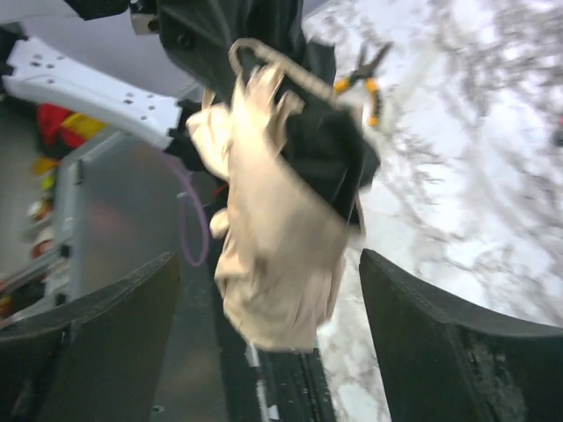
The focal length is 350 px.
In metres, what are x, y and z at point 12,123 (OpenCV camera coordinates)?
(-1.936, -0.638, 2.437)

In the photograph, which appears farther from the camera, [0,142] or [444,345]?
[0,142]

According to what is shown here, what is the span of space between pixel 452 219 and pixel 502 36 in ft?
0.850

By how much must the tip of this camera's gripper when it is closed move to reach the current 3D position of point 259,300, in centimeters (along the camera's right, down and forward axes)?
(-0.6, 2.2, 1.7)

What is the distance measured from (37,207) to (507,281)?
2574mm

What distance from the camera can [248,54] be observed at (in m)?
0.132

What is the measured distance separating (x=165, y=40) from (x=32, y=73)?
1.076 feet

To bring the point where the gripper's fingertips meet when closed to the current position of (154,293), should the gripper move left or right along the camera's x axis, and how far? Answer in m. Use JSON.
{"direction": "left", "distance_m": 0.038}

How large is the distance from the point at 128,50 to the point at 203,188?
33.5 cm

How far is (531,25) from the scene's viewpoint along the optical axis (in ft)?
1.428

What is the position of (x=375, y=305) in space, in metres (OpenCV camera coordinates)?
(0.033, 0.033, 0.124)

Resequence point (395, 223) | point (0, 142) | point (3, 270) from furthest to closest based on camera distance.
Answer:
point (0, 142) > point (3, 270) > point (395, 223)

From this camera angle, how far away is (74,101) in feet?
1.421

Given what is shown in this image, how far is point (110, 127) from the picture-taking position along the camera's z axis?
882mm

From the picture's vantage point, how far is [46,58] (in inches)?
16.21

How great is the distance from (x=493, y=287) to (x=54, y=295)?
80.0cm

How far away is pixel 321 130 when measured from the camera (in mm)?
108

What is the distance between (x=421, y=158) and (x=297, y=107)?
37.4cm

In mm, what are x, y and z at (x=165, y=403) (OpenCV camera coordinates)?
(-180, 290, 522)

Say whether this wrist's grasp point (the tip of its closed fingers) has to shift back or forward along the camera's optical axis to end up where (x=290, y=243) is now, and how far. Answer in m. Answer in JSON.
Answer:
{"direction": "back", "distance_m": 0.019}

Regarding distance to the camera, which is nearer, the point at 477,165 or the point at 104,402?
the point at 104,402

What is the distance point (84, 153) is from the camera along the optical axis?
0.908 m

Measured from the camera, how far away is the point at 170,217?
653mm

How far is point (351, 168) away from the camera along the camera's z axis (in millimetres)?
111

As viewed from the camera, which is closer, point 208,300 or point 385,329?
point 385,329

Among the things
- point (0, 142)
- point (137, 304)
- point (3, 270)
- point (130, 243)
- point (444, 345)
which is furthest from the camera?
point (0, 142)

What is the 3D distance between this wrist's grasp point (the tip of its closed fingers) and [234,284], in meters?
0.035
